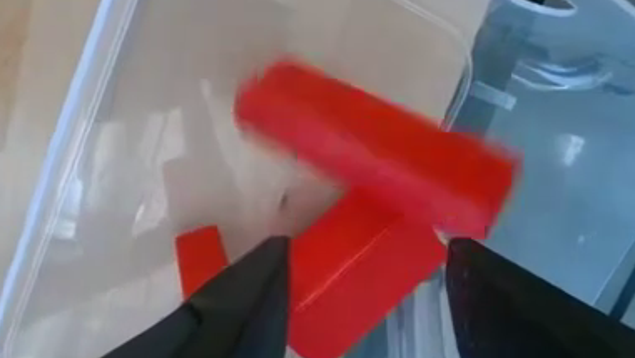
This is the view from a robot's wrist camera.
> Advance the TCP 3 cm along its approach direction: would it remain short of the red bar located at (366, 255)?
Yes
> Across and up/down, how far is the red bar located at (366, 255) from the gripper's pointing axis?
Right 0.2 cm; down 2.9 cm
